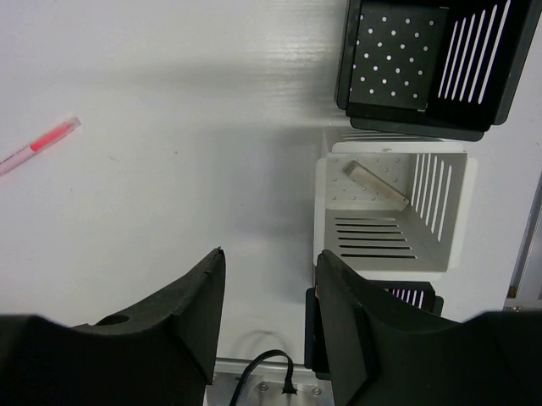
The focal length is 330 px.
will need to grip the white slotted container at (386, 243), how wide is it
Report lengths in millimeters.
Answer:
85
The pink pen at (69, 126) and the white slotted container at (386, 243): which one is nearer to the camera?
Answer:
white slotted container
